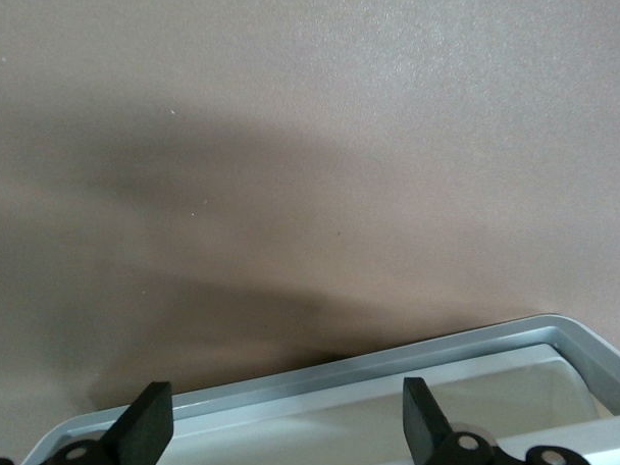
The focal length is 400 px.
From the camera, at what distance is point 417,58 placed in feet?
0.537

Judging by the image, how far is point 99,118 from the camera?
6.72 inches

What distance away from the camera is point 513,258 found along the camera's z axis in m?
0.195

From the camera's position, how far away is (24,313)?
203 millimetres

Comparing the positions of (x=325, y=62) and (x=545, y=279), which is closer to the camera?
(x=325, y=62)

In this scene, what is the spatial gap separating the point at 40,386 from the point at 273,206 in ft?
0.558

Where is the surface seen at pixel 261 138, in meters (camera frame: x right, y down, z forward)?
(-0.021, -0.041, 0.174)

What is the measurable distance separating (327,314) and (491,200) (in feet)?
0.320

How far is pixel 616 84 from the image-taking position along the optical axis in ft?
0.549

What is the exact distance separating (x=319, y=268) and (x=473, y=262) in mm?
77

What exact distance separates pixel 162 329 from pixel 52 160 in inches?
3.79

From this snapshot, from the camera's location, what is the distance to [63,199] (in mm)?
183

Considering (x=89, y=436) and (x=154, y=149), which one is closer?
(x=154, y=149)

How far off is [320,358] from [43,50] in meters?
0.190

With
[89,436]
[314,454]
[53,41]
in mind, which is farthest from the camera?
[89,436]

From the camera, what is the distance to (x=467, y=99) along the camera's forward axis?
16.9 centimetres

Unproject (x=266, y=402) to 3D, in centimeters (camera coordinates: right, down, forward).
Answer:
(-2.2, 8.8, 20.3)

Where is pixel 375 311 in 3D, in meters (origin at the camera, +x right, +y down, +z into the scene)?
(0.034, 0.041, 0.205)

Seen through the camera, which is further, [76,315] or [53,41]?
[76,315]

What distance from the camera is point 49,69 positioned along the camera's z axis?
164 mm

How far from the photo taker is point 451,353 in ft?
0.648

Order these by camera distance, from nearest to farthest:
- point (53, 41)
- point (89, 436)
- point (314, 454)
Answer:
point (53, 41)
point (314, 454)
point (89, 436)

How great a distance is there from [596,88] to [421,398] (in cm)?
15.0
